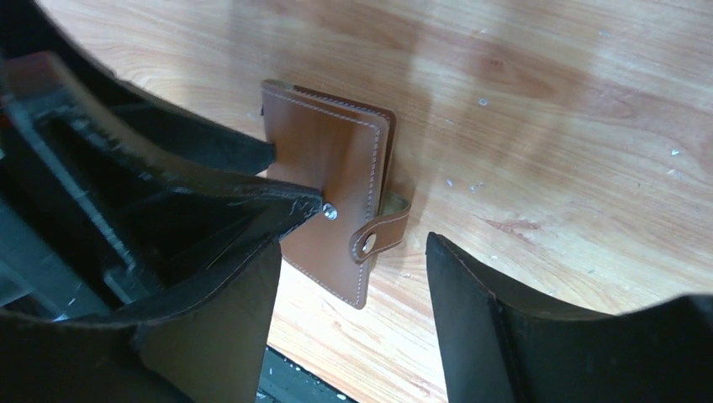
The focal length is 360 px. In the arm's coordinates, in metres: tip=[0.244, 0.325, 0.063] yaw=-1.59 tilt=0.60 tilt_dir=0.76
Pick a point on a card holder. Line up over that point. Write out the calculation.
Card holder: at (330, 132)
Where the gripper would land: (365, 214)
Offset right in the image ≈ -0.020 m
Offset up in the image ≈ 0.037 m
Image right, in the arm's axes = (cos(yaw), sin(yaw)) = (cos(-1.59), sin(-1.59)) = (-0.019, -1.000)
Image up, in the arm's axes = (-sin(yaw), cos(yaw)) = (1.000, -0.019)
Move = offset right × image right + offset up × image up = -0.020 × (-0.019, -1.000) + 0.037 × (1.000, -0.019) = (0.037, 0.019) m
Goal = tip + move = (0.244, 0.325) + (0.037, 0.019) = (0.281, 0.344) m
Length of the move = √(0.037² + 0.019²) = 0.042 m
Lined up before the move (within 0.02 m)? 0.042 ≥ 0.02, so no
